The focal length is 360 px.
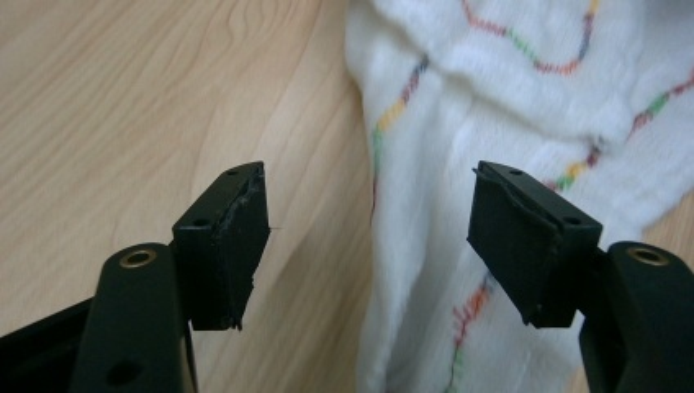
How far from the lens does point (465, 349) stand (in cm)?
10.7

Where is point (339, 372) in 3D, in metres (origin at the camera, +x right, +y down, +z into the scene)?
(-0.002, 0.052, 0.105)

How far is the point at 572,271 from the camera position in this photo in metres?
0.071

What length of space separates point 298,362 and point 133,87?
0.410ft

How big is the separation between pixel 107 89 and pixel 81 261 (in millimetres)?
71

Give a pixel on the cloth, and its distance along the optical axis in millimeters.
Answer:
(506, 105), 134 millimeters

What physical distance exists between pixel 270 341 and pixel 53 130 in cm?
11.7

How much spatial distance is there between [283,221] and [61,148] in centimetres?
9.1

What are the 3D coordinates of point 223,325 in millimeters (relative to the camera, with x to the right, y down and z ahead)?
(-26, 27, 75)

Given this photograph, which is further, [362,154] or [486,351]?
[362,154]

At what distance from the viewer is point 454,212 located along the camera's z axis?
0.122m

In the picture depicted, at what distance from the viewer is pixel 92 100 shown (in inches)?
5.55

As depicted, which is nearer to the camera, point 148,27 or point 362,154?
point 362,154

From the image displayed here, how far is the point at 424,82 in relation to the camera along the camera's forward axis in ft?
0.426

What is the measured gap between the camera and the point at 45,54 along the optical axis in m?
0.150

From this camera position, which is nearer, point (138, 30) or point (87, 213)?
point (87, 213)

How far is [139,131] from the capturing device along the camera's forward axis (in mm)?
136

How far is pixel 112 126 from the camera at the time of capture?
136mm
